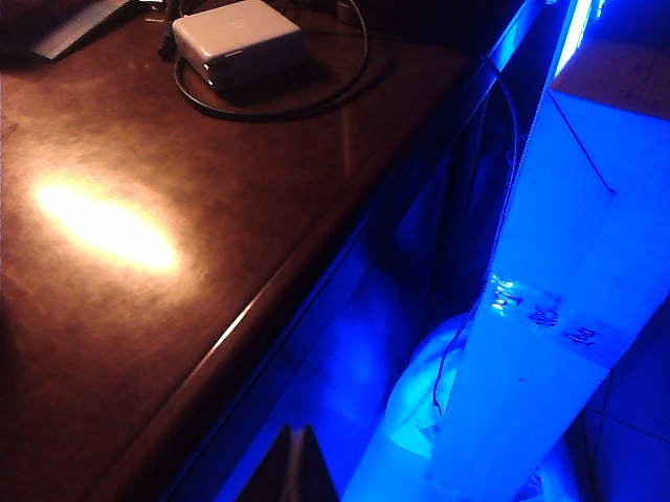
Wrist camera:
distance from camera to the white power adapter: 348 mm
